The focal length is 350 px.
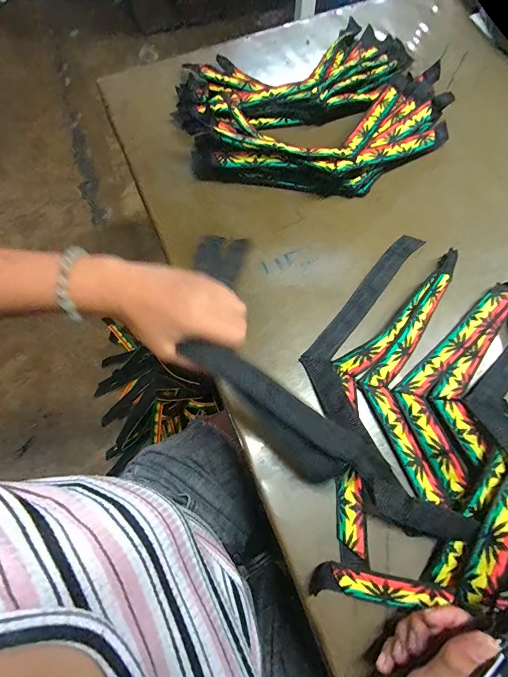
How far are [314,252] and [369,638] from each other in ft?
1.270

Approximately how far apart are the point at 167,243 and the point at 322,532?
1.174 feet

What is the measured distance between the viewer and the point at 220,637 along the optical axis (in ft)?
0.684

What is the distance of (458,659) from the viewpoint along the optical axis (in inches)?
8.63

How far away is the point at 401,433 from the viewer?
350mm

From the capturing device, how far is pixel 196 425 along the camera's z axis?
1.833ft

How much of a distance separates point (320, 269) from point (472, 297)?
0.180 m

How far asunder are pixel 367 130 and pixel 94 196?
4.196ft

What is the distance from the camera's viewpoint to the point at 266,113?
50.2cm

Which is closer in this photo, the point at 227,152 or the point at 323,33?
the point at 227,152

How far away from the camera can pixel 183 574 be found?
214 mm

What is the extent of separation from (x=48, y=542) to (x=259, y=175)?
0.435 meters

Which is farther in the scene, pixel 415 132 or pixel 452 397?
pixel 415 132

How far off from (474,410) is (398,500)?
0.396 ft

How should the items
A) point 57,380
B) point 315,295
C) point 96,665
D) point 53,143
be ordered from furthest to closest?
point 53,143
point 57,380
point 315,295
point 96,665

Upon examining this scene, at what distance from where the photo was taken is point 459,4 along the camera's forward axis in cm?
60.0

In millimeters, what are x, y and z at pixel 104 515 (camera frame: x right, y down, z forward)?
(-86, 103, 205)

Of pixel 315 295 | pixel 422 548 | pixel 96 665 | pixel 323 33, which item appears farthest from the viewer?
pixel 323 33

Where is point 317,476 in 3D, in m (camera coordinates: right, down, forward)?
(0.062, 0.135, 0.346)

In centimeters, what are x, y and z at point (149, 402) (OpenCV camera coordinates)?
(-31.2, 19.2, 105.4)

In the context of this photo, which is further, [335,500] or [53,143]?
[53,143]

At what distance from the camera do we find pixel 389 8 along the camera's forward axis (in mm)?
581

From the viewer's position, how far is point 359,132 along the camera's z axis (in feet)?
1.477
